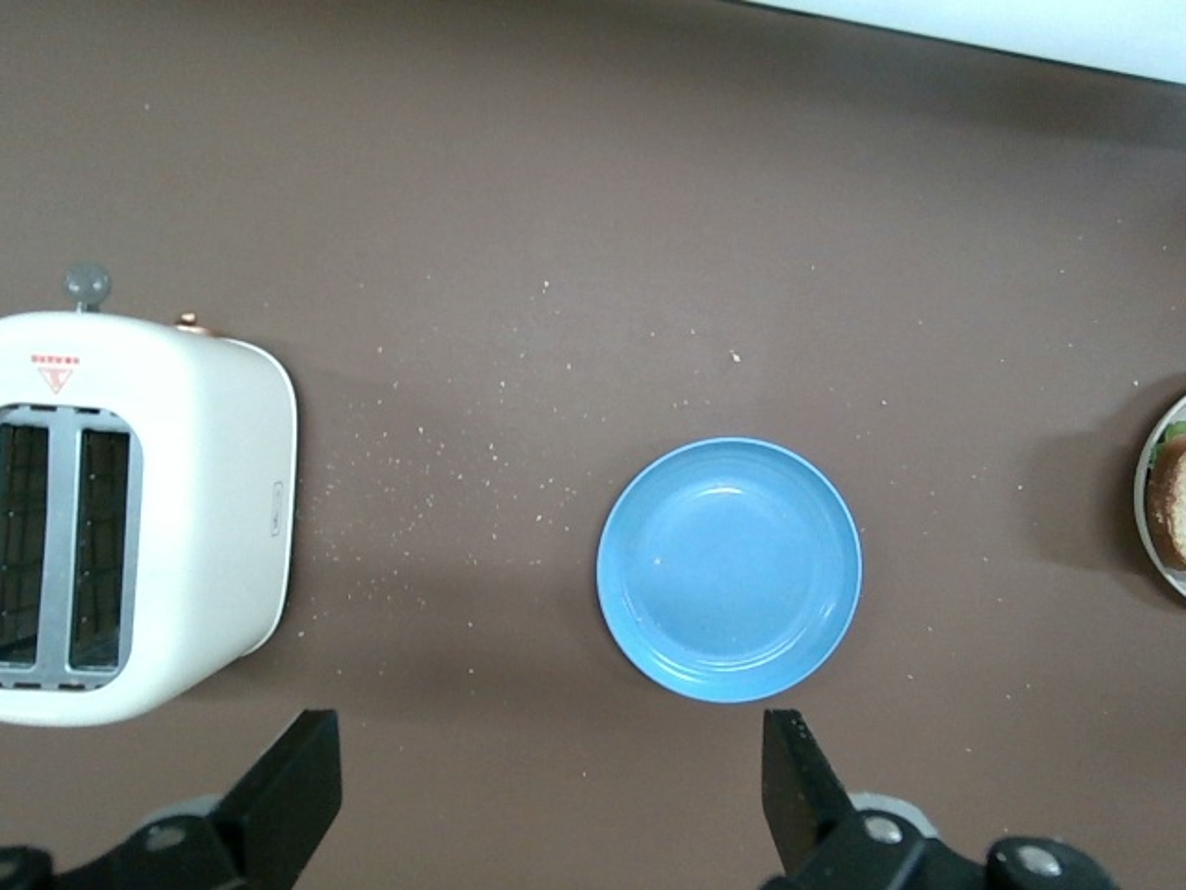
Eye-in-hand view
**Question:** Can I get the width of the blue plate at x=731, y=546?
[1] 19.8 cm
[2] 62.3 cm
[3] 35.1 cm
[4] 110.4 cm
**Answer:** 1

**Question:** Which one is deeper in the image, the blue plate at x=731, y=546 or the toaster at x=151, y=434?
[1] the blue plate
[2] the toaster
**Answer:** 1

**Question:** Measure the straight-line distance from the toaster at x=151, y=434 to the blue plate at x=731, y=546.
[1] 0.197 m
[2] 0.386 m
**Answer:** 2

